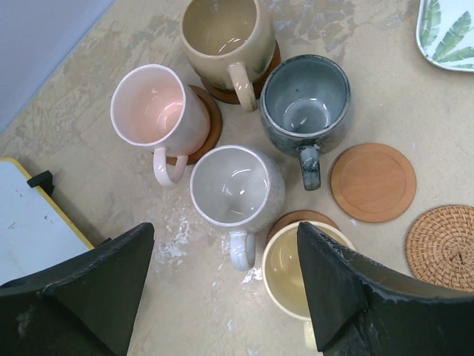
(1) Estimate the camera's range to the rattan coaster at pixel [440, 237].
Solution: about 29.9 cm
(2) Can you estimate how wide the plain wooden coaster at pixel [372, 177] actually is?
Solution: about 8.9 cm
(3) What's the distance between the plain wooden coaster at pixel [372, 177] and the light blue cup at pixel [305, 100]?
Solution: about 11.8 cm
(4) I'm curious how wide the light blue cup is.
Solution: about 8.8 cm
